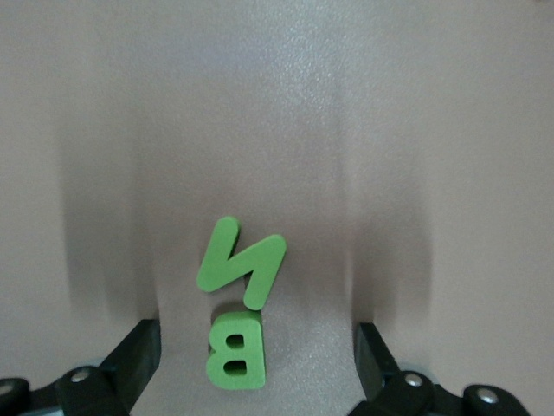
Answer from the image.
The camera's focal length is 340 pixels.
Question: Tell me the distance between the camera and the small green letter at <235, 366>. I need it in m.
Answer: ~0.144 meters

Question: Quick one: is the small green letter at <235, 366> under 0.04 meters wide? Write 1 for yes and 0 for no.
Answer: 1

Question: The small green letter at <235, 366> — real length? I need it in m.
Answer: ~0.033 meters

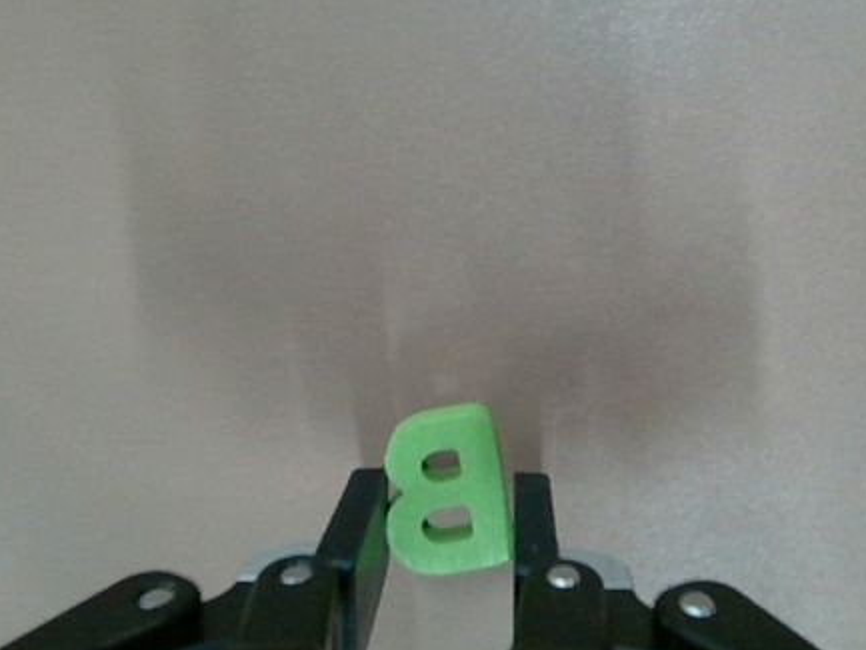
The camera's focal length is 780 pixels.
Question: Tell me the distance between the camera and the small green letter at <467, 485>. I need it in m.
Answer: ~0.154 meters

